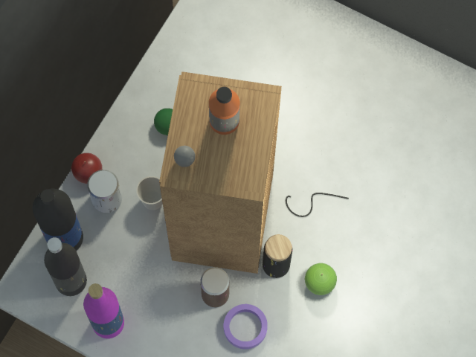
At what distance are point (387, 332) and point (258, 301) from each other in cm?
31.2

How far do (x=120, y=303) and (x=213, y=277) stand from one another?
0.254 m

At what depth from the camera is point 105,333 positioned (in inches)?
113.57

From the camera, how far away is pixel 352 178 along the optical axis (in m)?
3.075

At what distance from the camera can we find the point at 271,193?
3.061 metres

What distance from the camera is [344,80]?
3.163 m

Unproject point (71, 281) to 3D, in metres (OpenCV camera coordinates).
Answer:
(-0.379, 0.235, 2.860)

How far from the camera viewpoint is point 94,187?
9.665 ft

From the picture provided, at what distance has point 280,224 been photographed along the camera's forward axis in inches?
119.42

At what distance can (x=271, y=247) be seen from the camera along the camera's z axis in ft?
9.366

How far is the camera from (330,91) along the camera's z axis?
10.343ft

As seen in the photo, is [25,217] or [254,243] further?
[25,217]

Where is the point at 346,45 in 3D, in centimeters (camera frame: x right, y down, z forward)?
(27.7, -33.8, 319.6)

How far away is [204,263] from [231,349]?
0.215 meters

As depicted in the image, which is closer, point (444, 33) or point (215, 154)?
point (215, 154)

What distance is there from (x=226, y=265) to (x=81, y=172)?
41.4 centimetres

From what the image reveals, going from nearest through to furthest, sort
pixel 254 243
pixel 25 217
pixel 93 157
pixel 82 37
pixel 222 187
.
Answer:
pixel 222 187 < pixel 254 243 < pixel 93 157 < pixel 82 37 < pixel 25 217
